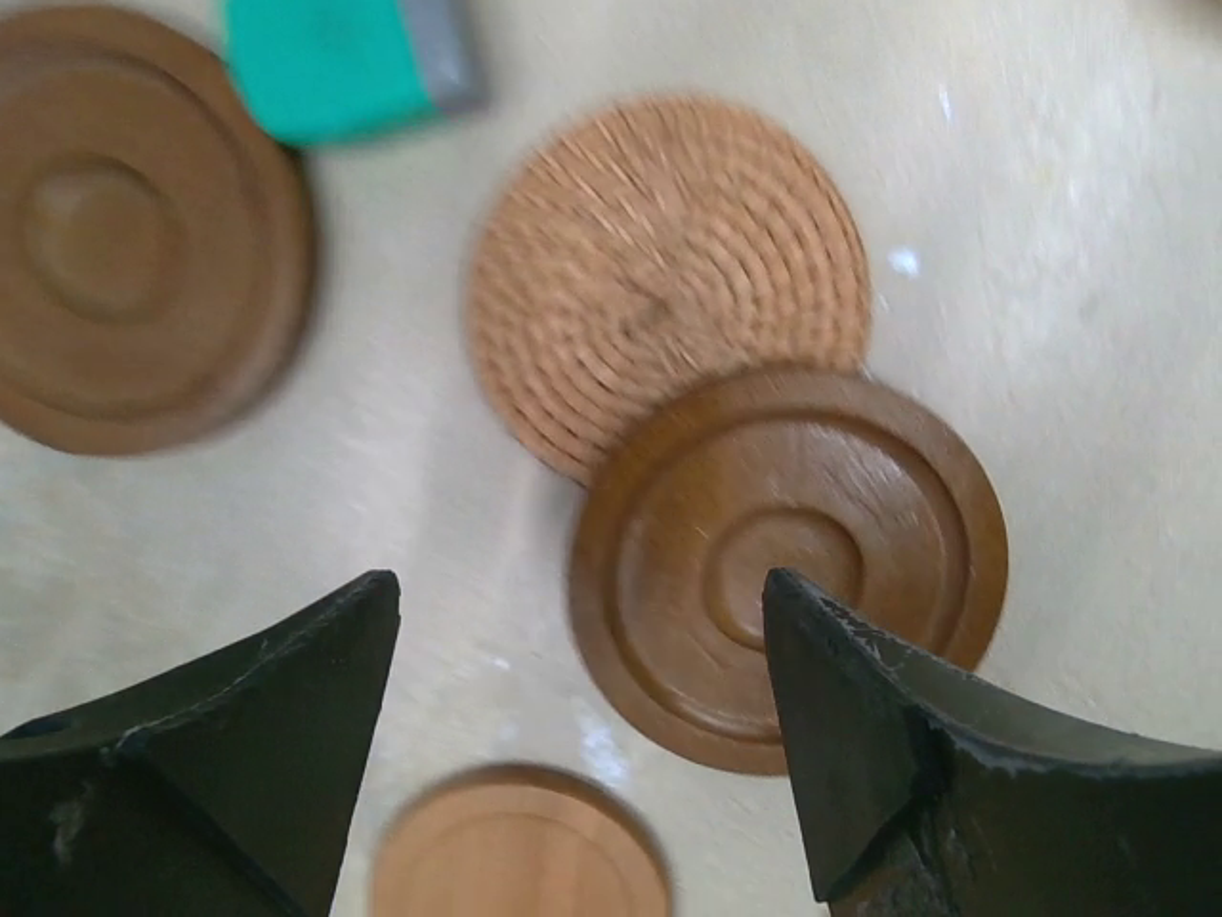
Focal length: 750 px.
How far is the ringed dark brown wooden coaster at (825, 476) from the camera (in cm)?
19.1
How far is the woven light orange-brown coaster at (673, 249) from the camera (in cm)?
18.6
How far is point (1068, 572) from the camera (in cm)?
19.5
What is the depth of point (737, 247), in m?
0.18
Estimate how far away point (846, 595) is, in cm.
19.2
